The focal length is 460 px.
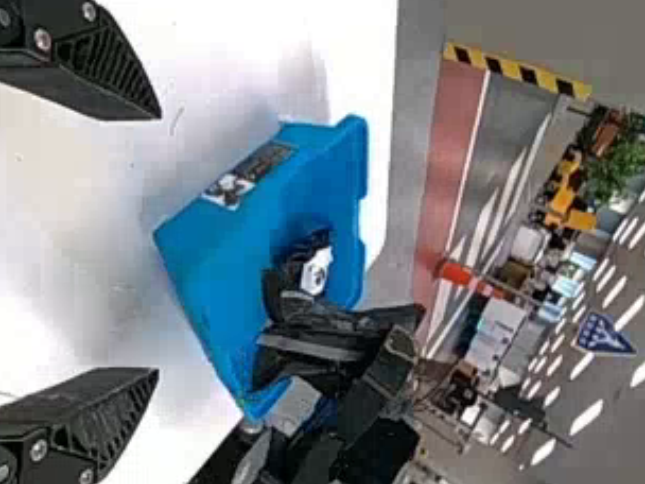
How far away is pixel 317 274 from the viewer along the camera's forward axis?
549mm

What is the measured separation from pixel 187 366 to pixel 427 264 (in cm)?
432.7

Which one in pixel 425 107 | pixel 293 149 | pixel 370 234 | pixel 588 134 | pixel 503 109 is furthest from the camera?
pixel 588 134

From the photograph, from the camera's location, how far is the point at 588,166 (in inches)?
363.89

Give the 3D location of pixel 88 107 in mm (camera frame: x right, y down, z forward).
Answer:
(-83, -48, 161)

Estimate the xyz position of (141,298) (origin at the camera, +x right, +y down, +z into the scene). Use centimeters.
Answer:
(-15.9, 4.9, 40.1)

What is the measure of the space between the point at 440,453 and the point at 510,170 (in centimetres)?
461.4

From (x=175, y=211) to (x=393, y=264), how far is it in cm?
345.0

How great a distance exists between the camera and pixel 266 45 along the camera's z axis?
1.281ft

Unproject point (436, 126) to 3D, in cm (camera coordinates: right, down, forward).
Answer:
(77.2, -79.0, 313.4)

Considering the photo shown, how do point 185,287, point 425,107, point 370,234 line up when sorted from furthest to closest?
point 425,107 → point 370,234 → point 185,287

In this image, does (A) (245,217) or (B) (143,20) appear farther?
(A) (245,217)

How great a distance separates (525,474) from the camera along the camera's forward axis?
7.00 m

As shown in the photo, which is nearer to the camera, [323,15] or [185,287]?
[185,287]

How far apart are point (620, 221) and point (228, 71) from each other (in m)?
10.66

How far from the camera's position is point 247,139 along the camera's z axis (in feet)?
1.39

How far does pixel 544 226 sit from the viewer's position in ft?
30.06

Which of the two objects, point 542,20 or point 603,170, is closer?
point 542,20

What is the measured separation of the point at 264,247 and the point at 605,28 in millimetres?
2198

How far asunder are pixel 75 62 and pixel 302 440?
0.869 feet

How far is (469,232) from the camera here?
5.63 m

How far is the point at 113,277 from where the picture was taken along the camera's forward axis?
36.5 cm

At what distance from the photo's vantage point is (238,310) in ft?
1.67
